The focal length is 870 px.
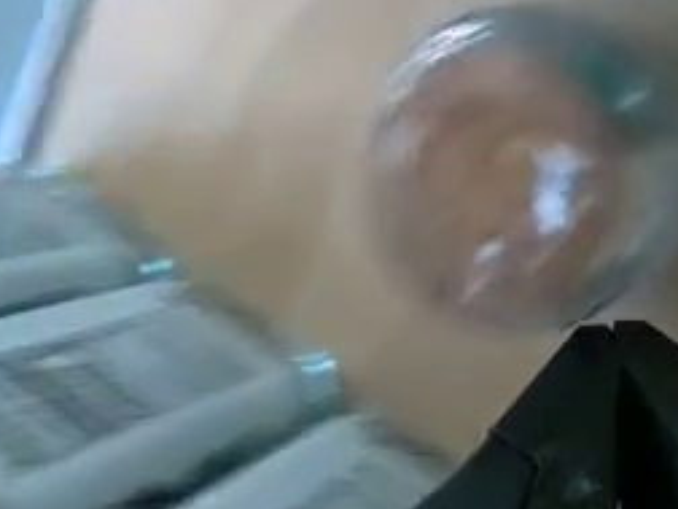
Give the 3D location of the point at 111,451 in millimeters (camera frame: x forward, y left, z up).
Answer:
(133, 31, -27)

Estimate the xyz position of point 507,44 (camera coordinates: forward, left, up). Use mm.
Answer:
(133, -26, 33)

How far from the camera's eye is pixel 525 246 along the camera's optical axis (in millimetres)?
129

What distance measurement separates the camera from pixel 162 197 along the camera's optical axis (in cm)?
19.3

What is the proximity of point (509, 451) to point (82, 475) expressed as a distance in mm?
76

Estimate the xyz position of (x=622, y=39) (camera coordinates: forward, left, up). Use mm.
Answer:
(138, -47, 36)

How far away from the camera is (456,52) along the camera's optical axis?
140 millimetres

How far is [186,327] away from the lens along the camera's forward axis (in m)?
0.17

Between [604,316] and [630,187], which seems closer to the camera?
[630,187]

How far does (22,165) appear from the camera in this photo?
0.686ft

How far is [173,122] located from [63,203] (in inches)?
1.16

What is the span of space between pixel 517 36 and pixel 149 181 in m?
0.09

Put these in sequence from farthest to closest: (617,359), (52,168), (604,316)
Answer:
1. (52,168)
2. (604,316)
3. (617,359)

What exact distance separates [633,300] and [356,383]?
58mm

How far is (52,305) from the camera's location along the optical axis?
0.16 metres

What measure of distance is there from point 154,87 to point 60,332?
5.9 centimetres

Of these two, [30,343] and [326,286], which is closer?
[30,343]

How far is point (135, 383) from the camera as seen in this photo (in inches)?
5.91

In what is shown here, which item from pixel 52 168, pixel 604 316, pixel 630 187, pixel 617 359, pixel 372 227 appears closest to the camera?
pixel 617 359

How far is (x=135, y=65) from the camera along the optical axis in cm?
19.2

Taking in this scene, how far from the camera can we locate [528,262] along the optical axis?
12.9 centimetres
